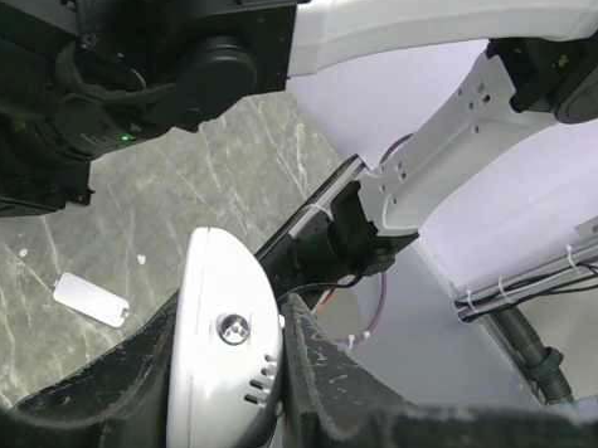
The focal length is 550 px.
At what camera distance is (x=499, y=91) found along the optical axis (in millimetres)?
391

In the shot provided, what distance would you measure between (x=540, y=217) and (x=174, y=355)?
0.82 meters

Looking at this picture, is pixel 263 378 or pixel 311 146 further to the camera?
pixel 311 146

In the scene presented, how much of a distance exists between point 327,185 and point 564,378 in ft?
1.82

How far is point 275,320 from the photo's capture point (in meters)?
0.10

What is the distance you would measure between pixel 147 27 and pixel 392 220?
1.058 ft

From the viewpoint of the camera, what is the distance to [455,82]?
773 millimetres

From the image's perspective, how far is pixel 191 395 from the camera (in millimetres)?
88

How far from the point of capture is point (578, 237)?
2.651 feet

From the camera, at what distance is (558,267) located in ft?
2.61

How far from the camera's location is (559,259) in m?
0.80

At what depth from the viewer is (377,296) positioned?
728 mm

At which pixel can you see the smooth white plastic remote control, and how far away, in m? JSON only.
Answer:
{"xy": [218, 417], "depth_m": 0.088}

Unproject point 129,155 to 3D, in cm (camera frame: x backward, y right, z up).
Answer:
(-53.7, -17.1, 6.9)

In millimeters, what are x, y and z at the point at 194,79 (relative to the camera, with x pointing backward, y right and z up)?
(-239, -46, 63)

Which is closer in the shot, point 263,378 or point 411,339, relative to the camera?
point 263,378

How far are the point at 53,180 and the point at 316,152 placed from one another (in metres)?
0.49

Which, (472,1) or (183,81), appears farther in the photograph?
(472,1)
